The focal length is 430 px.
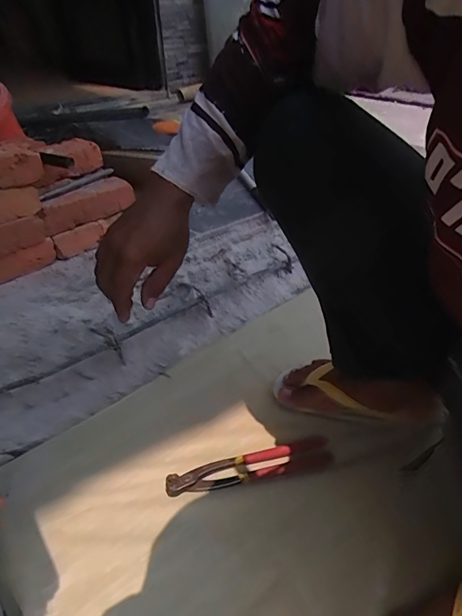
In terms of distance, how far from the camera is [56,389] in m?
0.681

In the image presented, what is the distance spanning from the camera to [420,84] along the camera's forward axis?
316 millimetres

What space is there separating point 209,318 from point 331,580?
1.628 feet

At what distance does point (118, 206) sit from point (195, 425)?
457 millimetres

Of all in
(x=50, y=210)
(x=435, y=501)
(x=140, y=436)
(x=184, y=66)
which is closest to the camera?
(x=435, y=501)

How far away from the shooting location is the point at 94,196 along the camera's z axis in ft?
2.690

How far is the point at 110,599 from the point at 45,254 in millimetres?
548

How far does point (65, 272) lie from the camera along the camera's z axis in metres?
0.760

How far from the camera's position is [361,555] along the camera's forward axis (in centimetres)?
47.0

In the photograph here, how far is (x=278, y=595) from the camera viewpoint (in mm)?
453

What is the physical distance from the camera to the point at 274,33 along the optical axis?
40.9 cm

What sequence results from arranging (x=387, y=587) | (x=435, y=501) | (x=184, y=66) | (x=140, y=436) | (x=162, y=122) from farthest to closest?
(x=184, y=66), (x=162, y=122), (x=140, y=436), (x=435, y=501), (x=387, y=587)

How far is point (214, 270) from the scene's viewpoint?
88.3 cm

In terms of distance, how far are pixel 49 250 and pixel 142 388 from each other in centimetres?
29.8

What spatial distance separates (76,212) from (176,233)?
42.4cm

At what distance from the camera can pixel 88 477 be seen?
1.935 ft

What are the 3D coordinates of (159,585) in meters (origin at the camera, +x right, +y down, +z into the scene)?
(-0.079, 0.305, 0.471)

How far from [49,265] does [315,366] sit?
1.653 feet

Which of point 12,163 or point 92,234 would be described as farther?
point 92,234

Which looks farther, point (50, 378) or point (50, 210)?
point (50, 210)

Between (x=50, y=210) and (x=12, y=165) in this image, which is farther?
(x=50, y=210)

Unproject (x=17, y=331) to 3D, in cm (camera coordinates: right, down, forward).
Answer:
(-32.4, 3.6, 65.0)

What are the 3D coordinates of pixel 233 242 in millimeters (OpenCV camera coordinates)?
(6, -141, 921)
